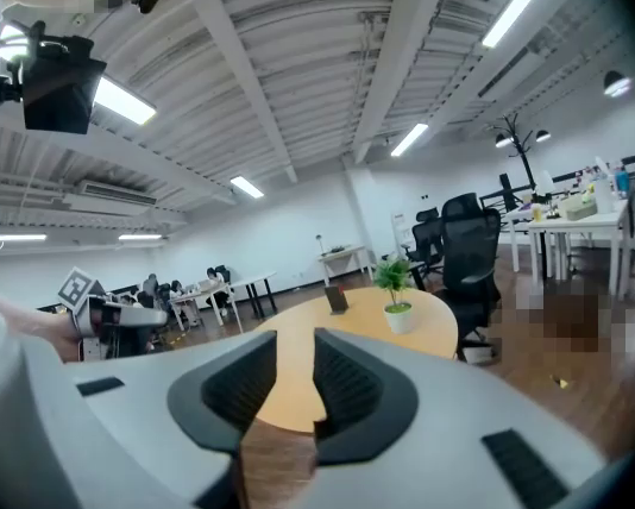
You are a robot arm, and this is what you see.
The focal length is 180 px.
### Guess how far the spot at pixel (320, 171) is from the lens.
14.3 ft

### What's the distance from my viewpoint to the spot at pixel (176, 164)?
7.1 ft

### Figure out whether the spot at pixel (199, 326) or the spot at pixel (359, 170) is nearer the camera.
The spot at pixel (199, 326)

### Say the depth of the spot at pixel (190, 250).
14.9 ft

### How far apart, point to point, are the spot at pixel (176, 164) and the spot at pixel (190, 250)?
10.3 ft

### Estimate, in the real 3D scene, the distance from the spot at pixel (359, 264) to the spot at pixel (199, 326).
13.7 ft

